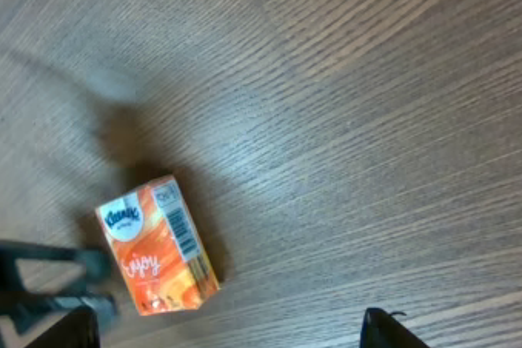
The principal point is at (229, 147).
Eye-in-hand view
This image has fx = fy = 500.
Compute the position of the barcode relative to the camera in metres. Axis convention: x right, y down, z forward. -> (-0.029, 0.039, 0.285)
